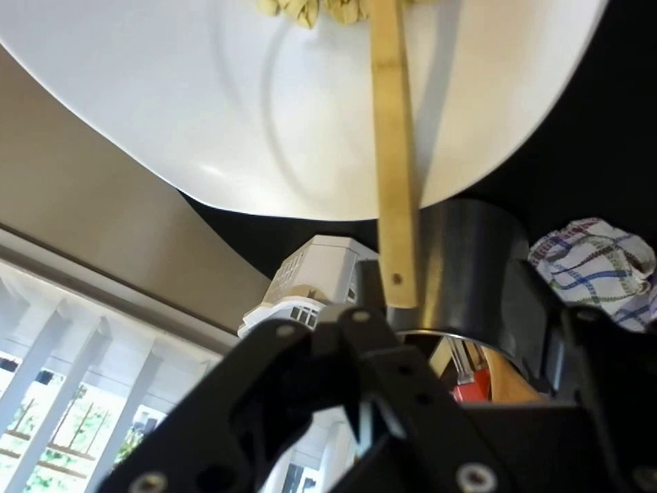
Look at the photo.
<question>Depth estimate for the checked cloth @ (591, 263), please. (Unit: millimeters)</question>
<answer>495 millimetres</answer>
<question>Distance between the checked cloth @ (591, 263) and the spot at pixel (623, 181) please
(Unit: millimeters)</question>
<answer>110 millimetres</answer>
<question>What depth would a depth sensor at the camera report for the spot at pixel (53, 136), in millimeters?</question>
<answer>711 millimetres</answer>
